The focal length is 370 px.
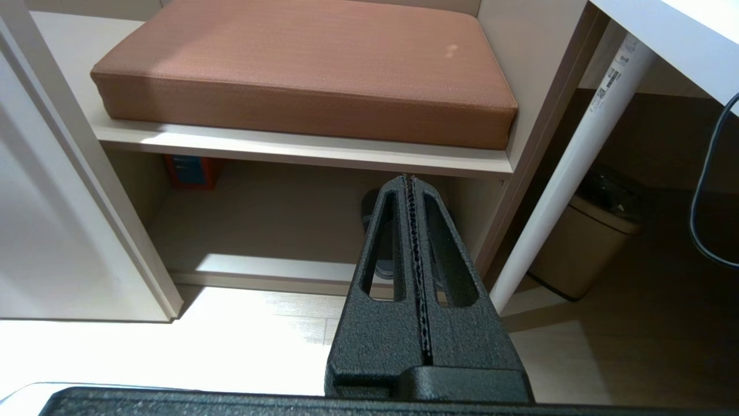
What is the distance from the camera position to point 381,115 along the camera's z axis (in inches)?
23.69

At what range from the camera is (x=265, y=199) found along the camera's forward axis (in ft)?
3.284

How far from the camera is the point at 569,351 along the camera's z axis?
832 millimetres

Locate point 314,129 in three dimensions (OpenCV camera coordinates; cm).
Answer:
(-9.6, -13.7, 62.5)

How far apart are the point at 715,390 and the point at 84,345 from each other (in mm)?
1333

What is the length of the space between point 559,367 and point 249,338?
676 mm

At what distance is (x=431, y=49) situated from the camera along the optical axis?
2.285 ft

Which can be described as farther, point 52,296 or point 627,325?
point 627,325

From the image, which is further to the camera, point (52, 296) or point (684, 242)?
point (684, 242)

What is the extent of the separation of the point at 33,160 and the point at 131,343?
445mm

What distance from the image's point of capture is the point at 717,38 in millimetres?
250

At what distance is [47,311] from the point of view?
2.529 feet

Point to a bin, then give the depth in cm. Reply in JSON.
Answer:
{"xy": [582, 248], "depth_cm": 81.2}

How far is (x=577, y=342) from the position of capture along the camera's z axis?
84.9 cm

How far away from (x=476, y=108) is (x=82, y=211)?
0.634m

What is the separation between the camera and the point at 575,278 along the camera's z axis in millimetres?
869

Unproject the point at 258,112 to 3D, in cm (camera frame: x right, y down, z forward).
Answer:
(-18.5, -16.1, 60.5)
